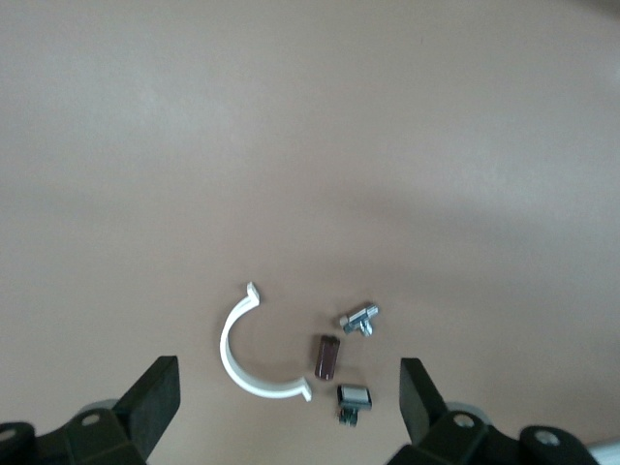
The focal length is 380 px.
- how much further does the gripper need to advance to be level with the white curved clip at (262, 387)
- 0.386 m
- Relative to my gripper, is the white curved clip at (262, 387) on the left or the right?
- left
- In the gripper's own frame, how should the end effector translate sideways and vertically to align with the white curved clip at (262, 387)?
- left 0.068 m, down 0.201 m
